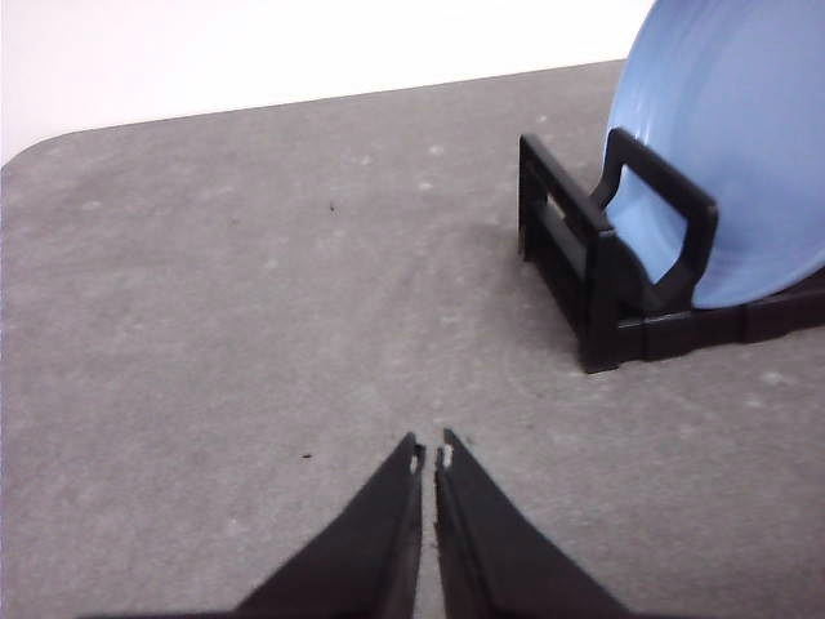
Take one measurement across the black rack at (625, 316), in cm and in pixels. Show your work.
True span ≈ 10.3 cm
Edge pixels: (651, 150), (689, 351)
Span in pixels = √((689 - 651)² + (351 - 150)²) = 205 px
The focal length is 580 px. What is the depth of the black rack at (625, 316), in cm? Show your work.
Distance from the camera = focal length · true span / span in pixels = 580 · 10.3 / 205 = 29.1 cm
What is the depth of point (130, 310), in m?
0.370
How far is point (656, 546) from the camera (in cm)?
21.5
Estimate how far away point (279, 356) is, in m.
0.321
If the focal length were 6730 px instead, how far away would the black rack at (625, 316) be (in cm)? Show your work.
Distance from the camera = focal length · true span / span in pixels = 6730 · 10.3 / 205 = 338.1 cm
